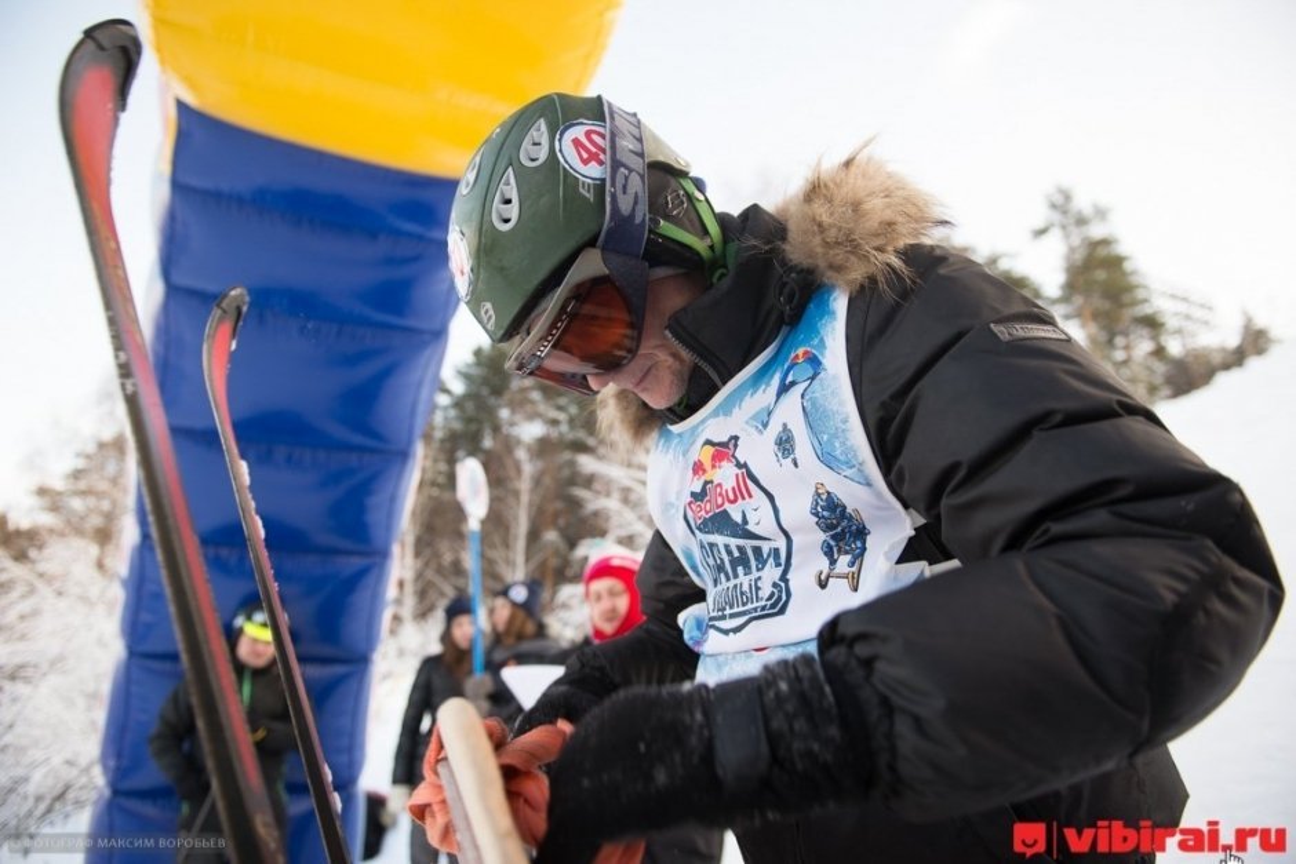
What is the longest measurement of the red knit hat in metres? -> approximately 0.230 m
Of the two, the white bib and the red knit hat, which is closest to the camera? -> the white bib
What is the Euclidean distance between the red knit hat at (x=626, y=579) and the green ski helmet at (x=574, y=229) in metres? -> approximately 1.558 m
Depth estimate for the black glove at (x=570, y=693), please. (in metres) -> approximately 0.861 m
